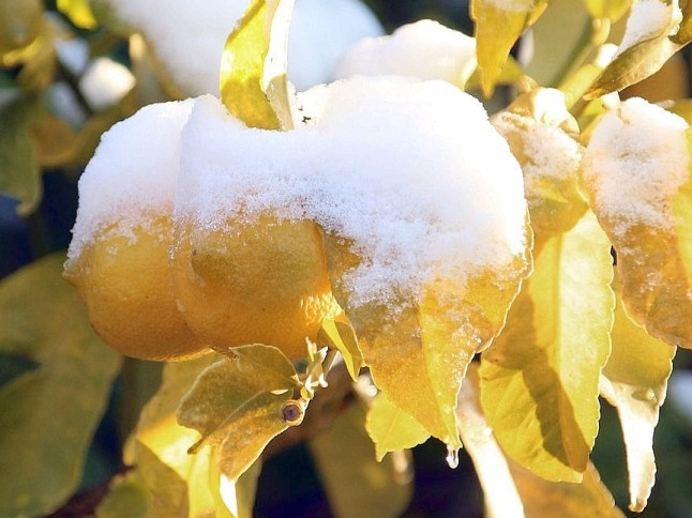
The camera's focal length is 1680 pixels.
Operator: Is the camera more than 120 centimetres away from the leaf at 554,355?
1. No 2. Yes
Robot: 1
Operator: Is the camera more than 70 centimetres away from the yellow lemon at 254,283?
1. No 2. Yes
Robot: 1
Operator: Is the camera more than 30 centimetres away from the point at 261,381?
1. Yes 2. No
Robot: 1
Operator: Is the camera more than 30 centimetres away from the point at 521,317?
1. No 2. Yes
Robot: 2
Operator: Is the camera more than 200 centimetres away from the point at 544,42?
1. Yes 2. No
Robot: 2
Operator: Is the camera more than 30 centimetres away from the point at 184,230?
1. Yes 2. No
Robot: 1
